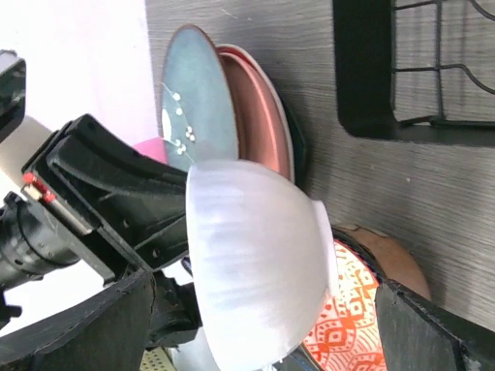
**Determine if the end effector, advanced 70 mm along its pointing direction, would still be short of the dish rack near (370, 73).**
Yes.

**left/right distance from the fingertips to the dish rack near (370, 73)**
Right 6.3 cm.

